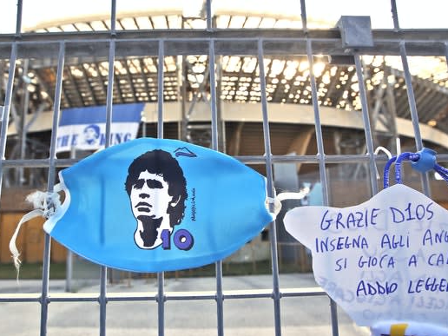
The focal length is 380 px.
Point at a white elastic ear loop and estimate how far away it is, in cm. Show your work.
Pixel: (40, 209)
Edge pixels: (13, 264), (56, 184)
Size in pixels = sqrt((56 - 13)^2 + (264 - 184)^2) = 91 px
True size: about 8.7 cm
Depth = focal length * true size / size in pixels = 380 * 8.7 / 91 = 36.3 cm
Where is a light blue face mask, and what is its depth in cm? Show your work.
Pixel: (155, 206)
Edge pixels: (25, 216), (301, 195)
Size in pixels = sqrt((301 - 25)^2 + (216 - 195)^2) = 277 px
True size: about 27.3 cm
Depth = focal length * true size / size in pixels = 380 * 27.3 / 277 = 37.5 cm
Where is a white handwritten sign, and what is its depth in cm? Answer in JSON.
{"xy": [405, 259], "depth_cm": 35.3}
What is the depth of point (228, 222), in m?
0.377
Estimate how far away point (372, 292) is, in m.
0.347
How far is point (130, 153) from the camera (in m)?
0.380
